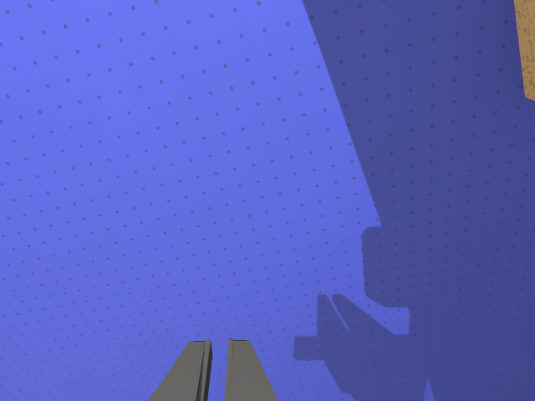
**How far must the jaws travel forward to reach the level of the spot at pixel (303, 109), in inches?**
Roughly 5.8 inches.

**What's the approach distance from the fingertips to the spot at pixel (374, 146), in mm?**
Roughly 146 millimeters.

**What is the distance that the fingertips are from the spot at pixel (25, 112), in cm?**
Roughly 19.5 centimeters.

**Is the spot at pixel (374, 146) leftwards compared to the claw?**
Nope.

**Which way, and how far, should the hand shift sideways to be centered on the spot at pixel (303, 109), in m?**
Right by 0.038 meters.

